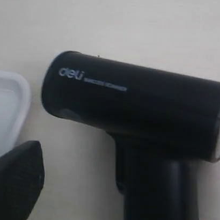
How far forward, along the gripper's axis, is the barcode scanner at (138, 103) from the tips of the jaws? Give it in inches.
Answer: 0.9 in
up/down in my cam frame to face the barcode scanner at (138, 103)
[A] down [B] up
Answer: B
